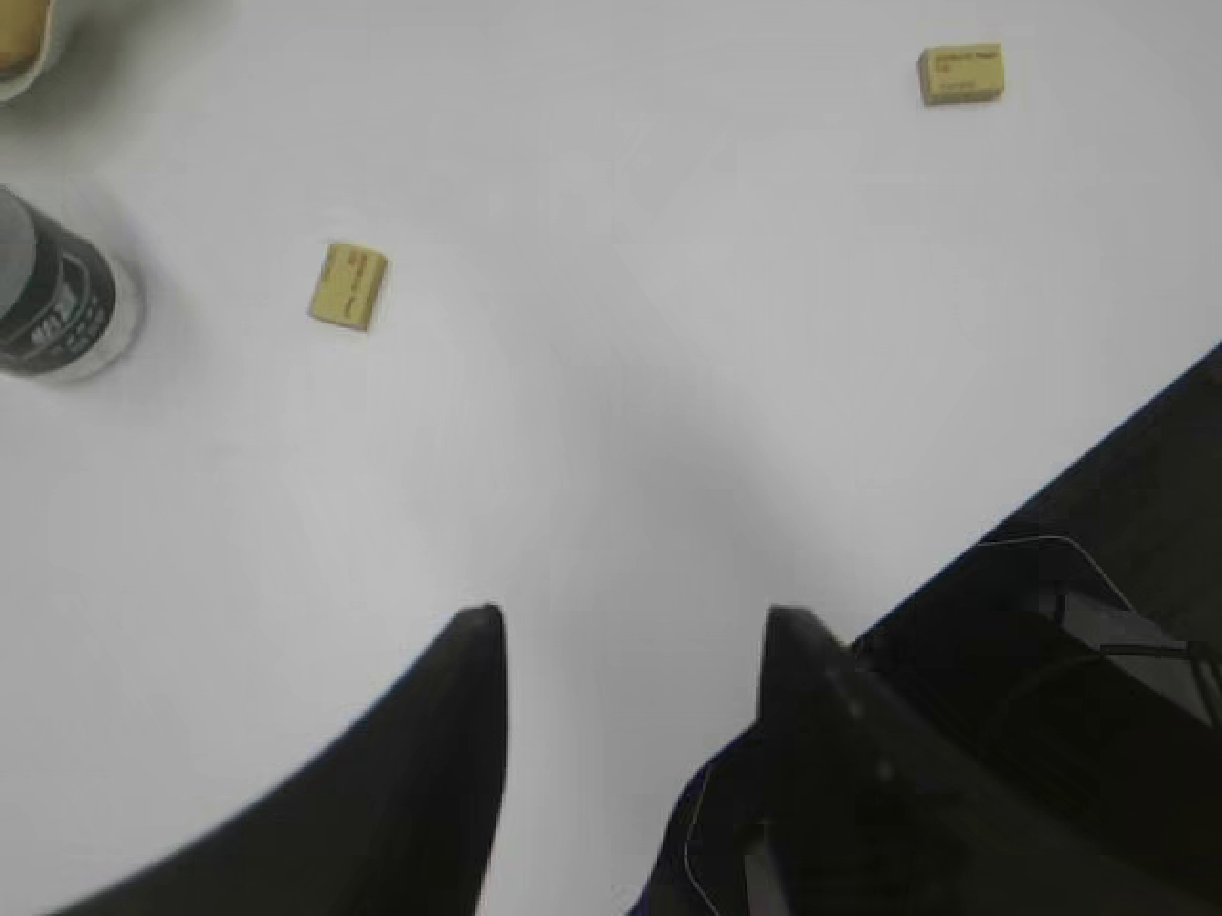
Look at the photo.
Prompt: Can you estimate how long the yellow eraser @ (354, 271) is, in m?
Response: 0.032 m

